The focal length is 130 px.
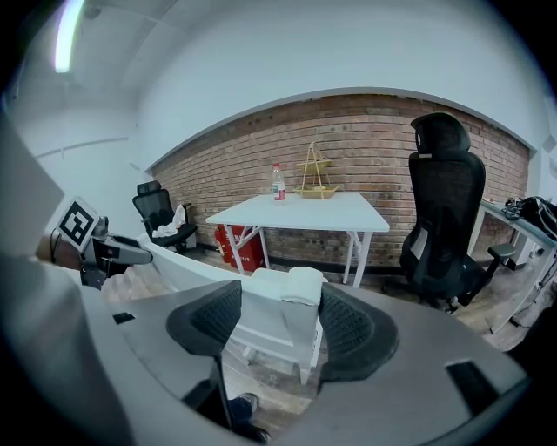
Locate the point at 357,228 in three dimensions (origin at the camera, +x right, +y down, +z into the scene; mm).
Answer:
(242, 28, 376)

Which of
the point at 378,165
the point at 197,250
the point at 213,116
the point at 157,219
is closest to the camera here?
the point at 378,165

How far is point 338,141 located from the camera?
30.62 inches

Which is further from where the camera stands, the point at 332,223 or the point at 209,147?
the point at 209,147

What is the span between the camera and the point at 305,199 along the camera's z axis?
0.763 meters

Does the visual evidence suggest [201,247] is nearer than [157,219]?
No

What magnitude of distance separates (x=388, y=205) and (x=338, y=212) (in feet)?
2.021

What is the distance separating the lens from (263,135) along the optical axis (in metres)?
0.946

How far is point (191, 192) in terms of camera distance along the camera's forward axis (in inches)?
58.83

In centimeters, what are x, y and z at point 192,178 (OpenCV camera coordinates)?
(-105.2, -50.3, 139.8)

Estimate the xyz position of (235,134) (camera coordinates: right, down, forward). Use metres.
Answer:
(-0.389, -0.752, 1.019)

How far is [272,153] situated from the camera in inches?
38.40

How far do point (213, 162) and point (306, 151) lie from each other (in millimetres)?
932

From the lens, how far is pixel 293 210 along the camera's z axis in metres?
0.597

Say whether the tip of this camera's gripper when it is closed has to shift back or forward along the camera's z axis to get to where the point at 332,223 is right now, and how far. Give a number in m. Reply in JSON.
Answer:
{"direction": "forward", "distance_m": 0.313}

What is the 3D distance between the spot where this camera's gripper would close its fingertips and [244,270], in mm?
1345

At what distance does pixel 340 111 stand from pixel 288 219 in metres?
0.841

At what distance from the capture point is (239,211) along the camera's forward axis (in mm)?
707

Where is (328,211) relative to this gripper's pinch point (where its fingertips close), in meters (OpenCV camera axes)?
(0.213, -0.088, 0.428)

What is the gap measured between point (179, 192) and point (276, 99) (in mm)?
1720

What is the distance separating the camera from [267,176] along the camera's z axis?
1058mm

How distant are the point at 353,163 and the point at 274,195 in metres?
0.603

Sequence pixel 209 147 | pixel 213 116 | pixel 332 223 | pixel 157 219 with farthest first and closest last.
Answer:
pixel 157 219, pixel 209 147, pixel 213 116, pixel 332 223

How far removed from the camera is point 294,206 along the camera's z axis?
0.666m

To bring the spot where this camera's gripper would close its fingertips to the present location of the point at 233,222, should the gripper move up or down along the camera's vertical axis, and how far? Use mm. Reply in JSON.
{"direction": "up", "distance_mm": 40}

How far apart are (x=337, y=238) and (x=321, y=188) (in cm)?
46.3

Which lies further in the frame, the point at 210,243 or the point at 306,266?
the point at 210,243
